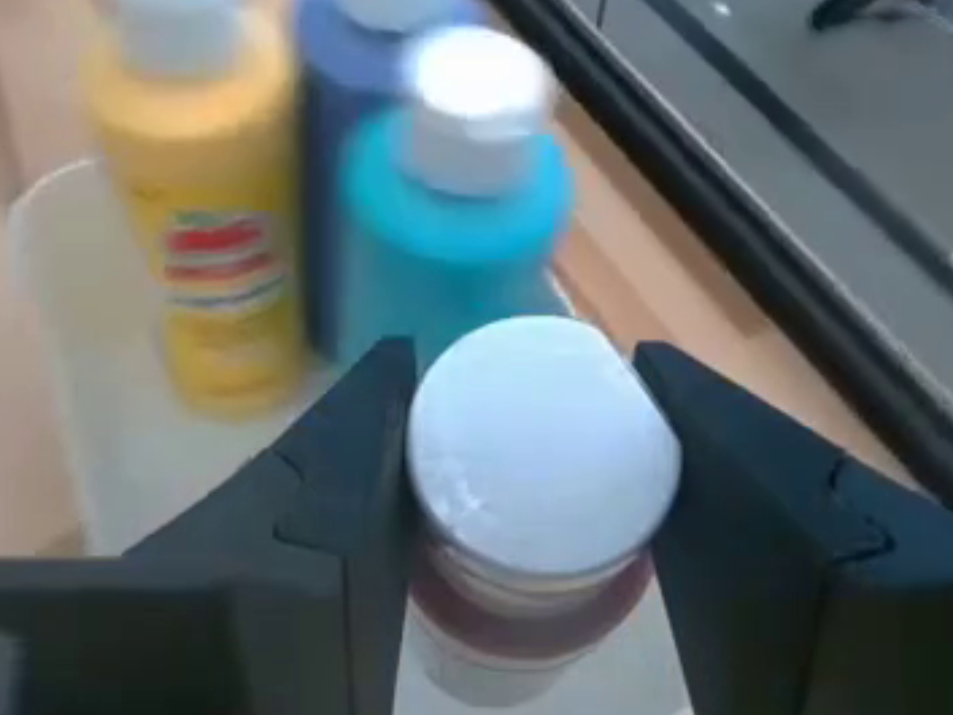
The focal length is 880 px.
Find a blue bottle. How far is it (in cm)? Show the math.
Position in the image: (457, 192)
Edges: (344, 198), (570, 198)
Apparent span = 570 - 344 = 226 px
Actual span ≈ 4.9 cm
Depth = focal length × actual span / apparent span = 880 × 4.9 / 226 = 19.1 cm
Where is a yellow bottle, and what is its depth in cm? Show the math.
Position in the image: (187, 76)
Edges: (109, 170), (295, 162)
Apparent span = √((295 - 109)² + (170 - 162)²) = 186 px
Actual span ≈ 4.4 cm
Depth = focal length × actual span / apparent span = 880 × 4.4 / 186 = 20.8 cm
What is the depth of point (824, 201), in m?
1.619
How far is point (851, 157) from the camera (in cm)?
169.5
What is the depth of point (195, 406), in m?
0.291
